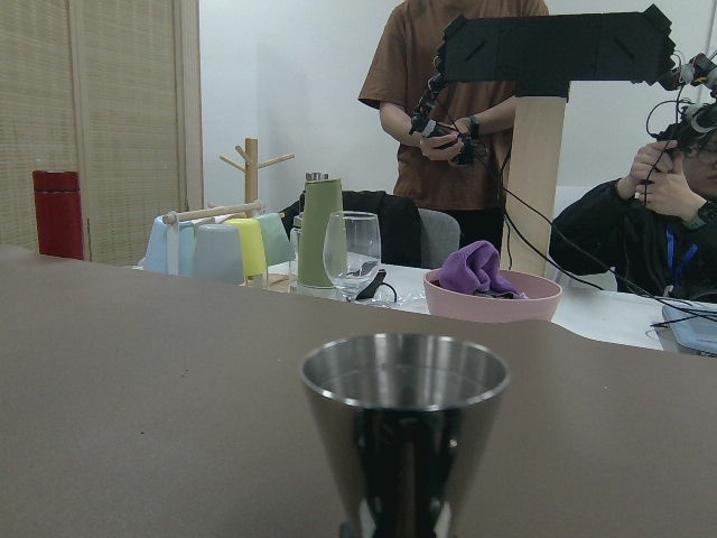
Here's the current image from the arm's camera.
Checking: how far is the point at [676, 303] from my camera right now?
About 1.02 meters.
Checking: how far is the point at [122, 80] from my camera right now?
About 1.65 meters.
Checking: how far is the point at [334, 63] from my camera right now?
About 2.47 meters.
